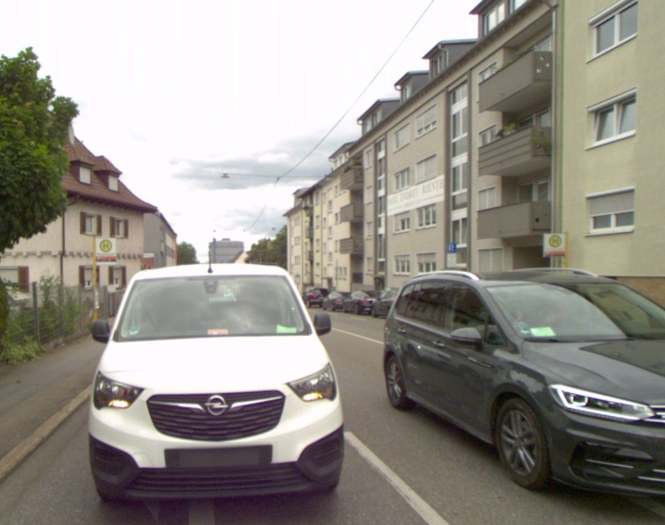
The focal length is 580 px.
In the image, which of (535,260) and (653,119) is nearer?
(653,119)

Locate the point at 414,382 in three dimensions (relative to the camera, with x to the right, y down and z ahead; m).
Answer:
(0.81, 1.31, 6.45)

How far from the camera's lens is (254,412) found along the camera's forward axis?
11.4 feet

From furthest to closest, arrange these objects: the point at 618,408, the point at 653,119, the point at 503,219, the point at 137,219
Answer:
the point at 137,219, the point at 503,219, the point at 653,119, the point at 618,408

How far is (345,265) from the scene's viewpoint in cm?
5453

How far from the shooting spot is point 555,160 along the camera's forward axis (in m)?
23.3

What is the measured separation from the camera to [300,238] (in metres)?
78.0

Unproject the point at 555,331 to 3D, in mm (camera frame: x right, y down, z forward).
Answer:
(2080, 693, 6109)

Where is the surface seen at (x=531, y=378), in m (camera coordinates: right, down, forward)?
(1.40, 0.87, 4.57)

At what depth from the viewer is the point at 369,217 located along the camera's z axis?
4673 centimetres

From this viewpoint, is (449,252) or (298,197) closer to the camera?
(449,252)

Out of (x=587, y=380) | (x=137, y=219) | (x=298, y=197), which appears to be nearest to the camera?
(x=587, y=380)

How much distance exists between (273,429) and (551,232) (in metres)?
21.6

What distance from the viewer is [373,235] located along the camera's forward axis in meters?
46.2

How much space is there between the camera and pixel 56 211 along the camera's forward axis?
10383 mm

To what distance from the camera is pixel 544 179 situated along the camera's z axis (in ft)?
83.1

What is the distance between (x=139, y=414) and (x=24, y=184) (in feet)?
23.1

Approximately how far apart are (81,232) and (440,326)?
87.8ft

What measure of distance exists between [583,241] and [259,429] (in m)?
20.4

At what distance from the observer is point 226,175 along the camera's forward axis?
112 ft

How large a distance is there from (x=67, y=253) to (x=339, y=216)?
106 ft

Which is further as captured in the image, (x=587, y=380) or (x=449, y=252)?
(x=449, y=252)

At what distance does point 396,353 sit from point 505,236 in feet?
62.2
